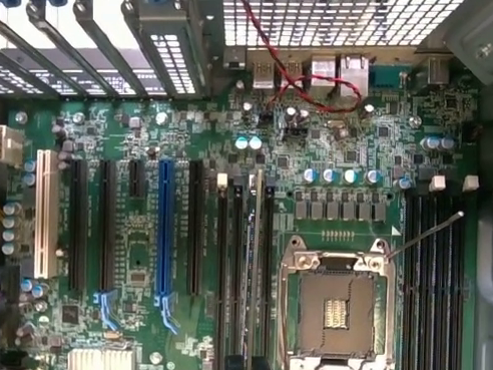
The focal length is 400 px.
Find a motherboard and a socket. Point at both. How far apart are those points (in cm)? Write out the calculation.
Motherboard: pixel (136, 276), depth ≈ 27.4 cm
Socket: pixel (336, 310), depth ≈ 26.5 cm
Offset in the image plane ≈ 13.8 cm
Depth offset = 27.4 − 26.5 = 0.9 cm
Total distance = √(offset in the image plane² + depth offset²) = √(13.8² + 0.9²) = 13.8 cm
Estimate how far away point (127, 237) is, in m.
0.275
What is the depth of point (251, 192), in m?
0.266
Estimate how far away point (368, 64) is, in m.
0.236
